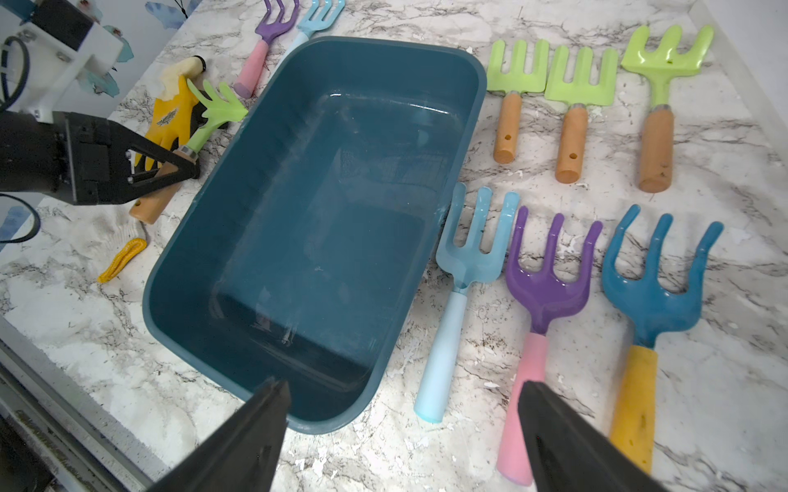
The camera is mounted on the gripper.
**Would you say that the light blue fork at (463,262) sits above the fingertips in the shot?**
yes

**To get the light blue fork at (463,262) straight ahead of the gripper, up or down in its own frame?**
down

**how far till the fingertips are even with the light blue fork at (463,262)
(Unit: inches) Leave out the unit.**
6.8

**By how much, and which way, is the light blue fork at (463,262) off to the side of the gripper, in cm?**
6.5 right

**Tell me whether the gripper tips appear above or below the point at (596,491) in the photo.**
above

